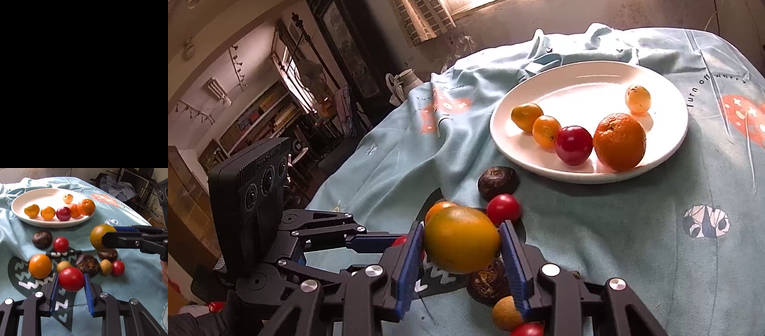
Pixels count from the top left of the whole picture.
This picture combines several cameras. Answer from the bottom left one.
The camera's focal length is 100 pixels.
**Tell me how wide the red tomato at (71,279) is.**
~1.2 inches.

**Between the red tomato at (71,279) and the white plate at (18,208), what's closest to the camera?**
The red tomato.

